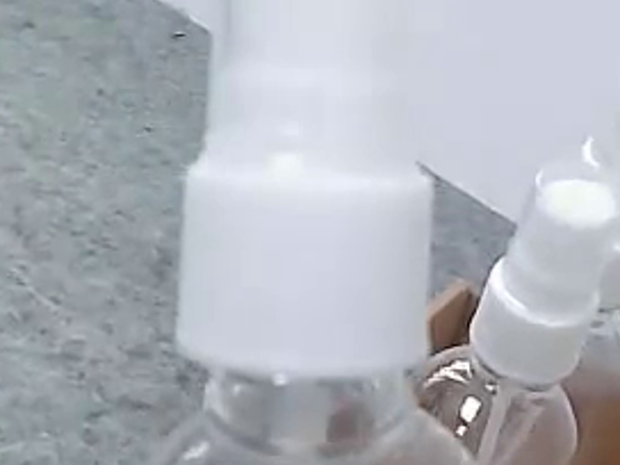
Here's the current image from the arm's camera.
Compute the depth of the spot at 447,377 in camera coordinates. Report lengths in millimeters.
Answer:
approx. 222 millimeters
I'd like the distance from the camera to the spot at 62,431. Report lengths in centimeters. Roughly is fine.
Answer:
approx. 30 centimeters
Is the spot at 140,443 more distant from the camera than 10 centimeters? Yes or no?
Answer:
yes
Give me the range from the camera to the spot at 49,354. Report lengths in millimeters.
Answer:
approx. 333 millimeters
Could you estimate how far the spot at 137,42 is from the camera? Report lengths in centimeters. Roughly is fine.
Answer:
approx. 57 centimeters
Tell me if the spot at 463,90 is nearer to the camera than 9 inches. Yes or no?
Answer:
no
